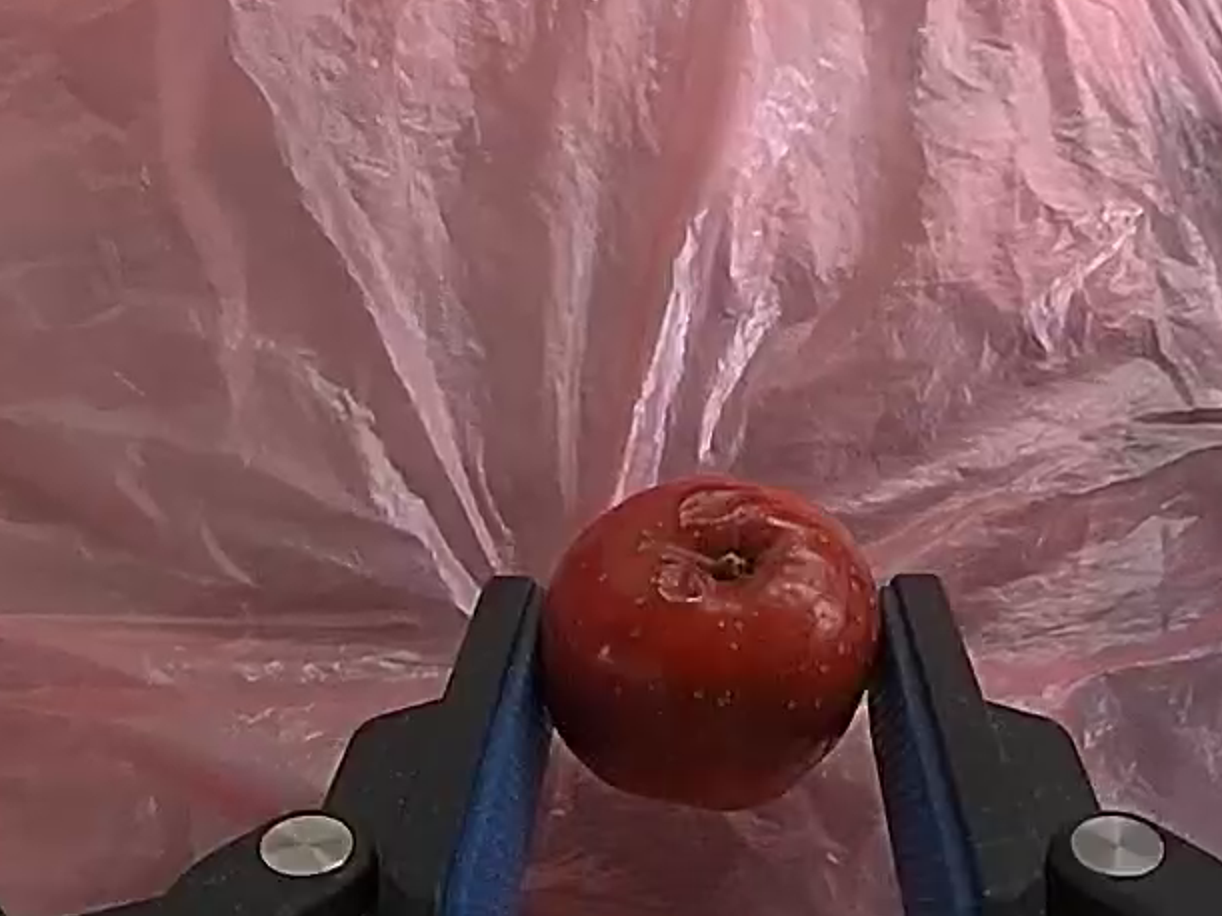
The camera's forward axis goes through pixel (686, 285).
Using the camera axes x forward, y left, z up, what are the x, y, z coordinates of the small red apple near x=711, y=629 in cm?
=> [10.0, -0.1, -2.8]
